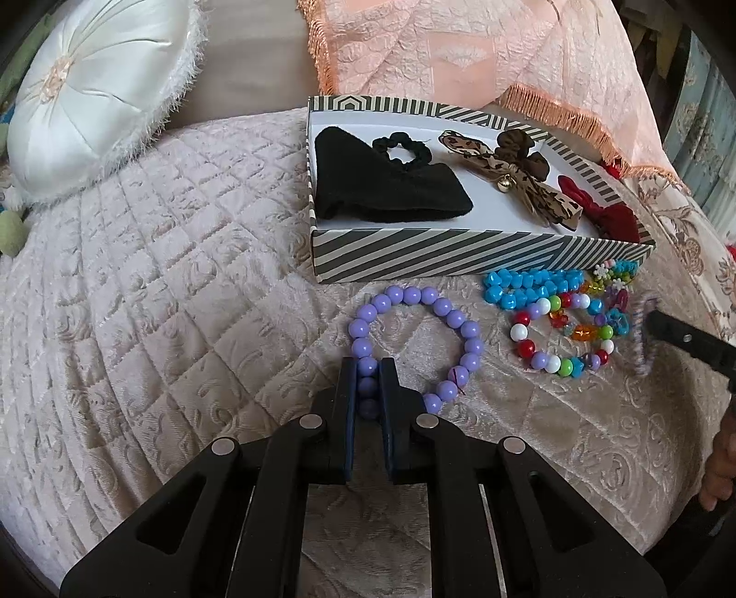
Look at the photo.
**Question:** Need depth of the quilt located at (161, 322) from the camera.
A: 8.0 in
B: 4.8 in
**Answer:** B

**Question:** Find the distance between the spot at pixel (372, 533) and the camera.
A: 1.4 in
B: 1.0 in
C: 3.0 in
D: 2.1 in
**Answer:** C

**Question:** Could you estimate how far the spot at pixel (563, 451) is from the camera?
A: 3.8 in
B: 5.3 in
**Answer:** A

